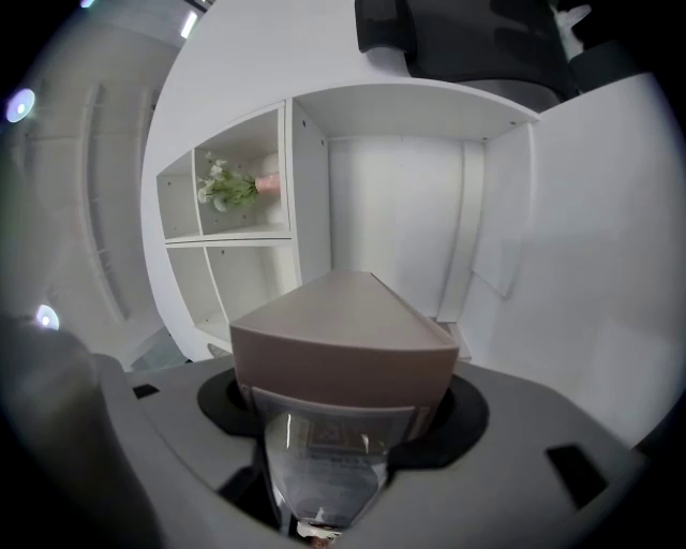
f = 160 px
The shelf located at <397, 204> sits nineteen inches from the camera.
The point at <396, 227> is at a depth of twenty inches.
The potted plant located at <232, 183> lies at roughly fourteen inches from the camera.
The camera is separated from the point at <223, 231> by eighteen inches.
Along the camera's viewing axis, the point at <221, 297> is nineteen inches out.
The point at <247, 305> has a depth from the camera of twenty-four inches.
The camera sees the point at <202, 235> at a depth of fifteen inches.
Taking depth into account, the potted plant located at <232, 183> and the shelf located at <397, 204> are nineteen inches apart.
